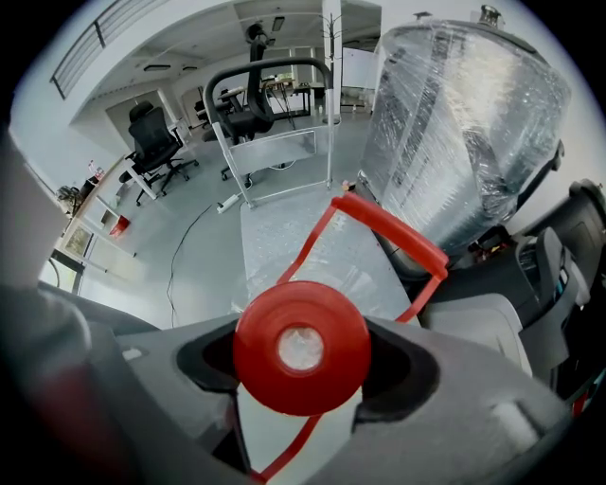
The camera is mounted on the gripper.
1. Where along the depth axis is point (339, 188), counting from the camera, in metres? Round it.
Roughly 0.84 metres
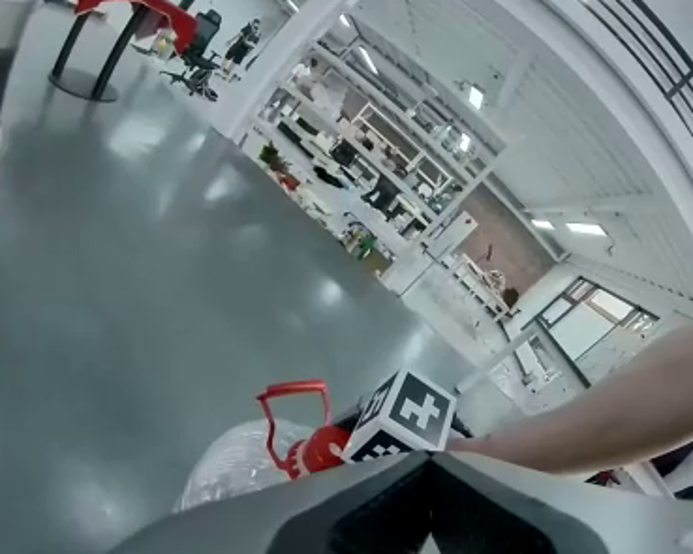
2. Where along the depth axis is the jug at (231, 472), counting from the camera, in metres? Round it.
Roughly 0.31 metres
